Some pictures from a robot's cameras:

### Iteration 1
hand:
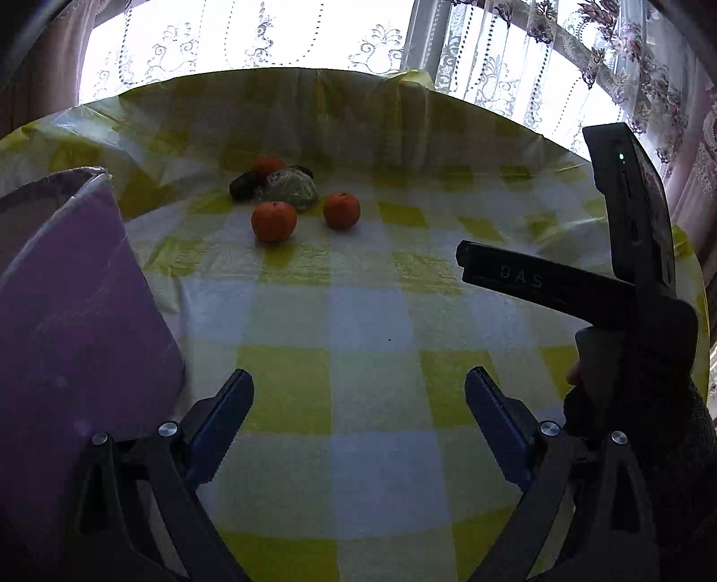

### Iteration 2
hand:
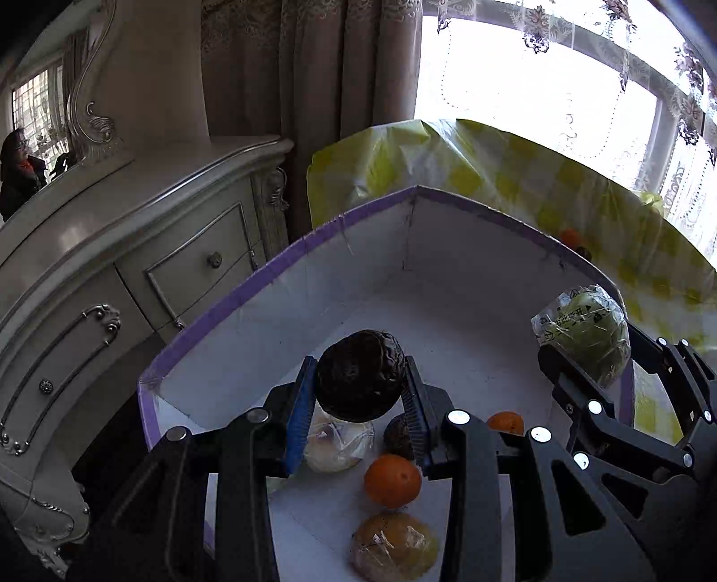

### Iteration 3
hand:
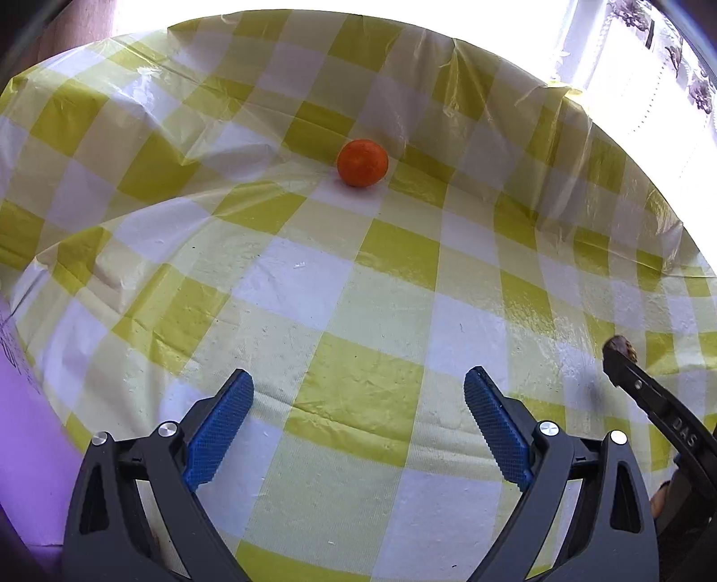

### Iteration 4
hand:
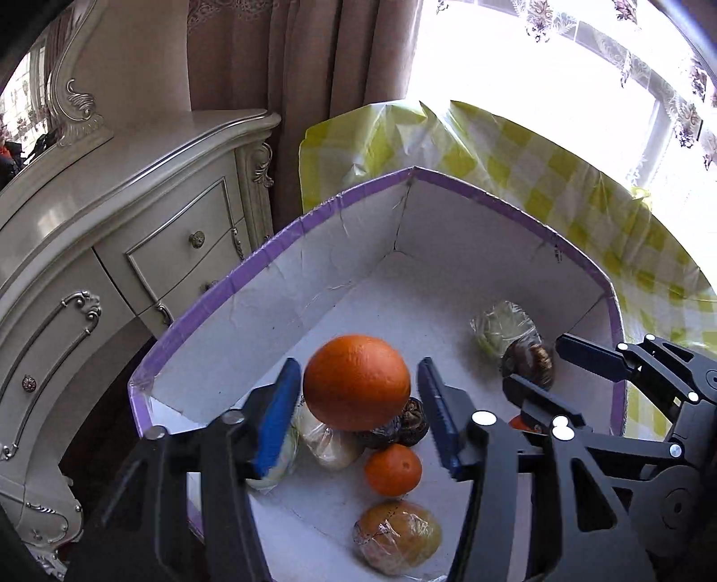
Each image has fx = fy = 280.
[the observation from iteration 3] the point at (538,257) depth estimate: 244 mm.
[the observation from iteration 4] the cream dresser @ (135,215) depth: 243 mm.
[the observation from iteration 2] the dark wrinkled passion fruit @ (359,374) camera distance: 105 mm.
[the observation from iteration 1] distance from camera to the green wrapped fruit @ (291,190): 279 mm.
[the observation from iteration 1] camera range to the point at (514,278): 119 mm.
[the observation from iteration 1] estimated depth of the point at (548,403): 158 mm.
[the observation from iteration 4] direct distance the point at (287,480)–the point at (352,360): 156 mm.
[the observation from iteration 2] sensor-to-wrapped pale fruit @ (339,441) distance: 177 mm.
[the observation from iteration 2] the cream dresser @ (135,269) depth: 288 mm.
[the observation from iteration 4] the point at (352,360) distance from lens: 91 mm.
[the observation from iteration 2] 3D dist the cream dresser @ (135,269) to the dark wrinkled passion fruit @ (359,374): 370 mm.
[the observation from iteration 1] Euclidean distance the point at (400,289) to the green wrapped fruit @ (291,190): 164 mm.
